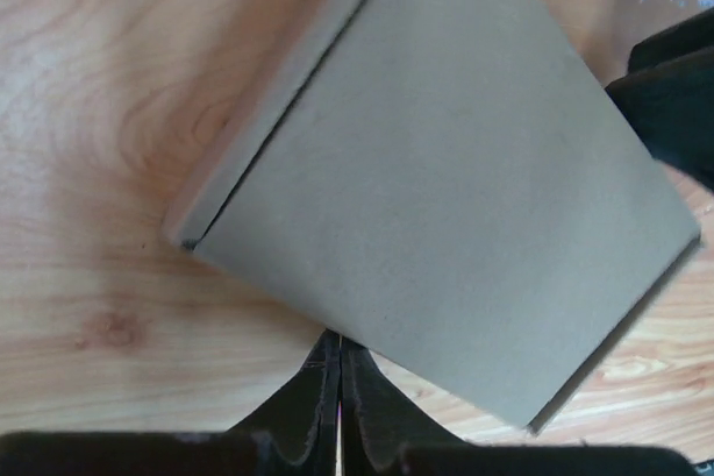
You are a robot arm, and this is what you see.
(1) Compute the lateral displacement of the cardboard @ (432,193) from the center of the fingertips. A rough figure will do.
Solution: Right 2cm
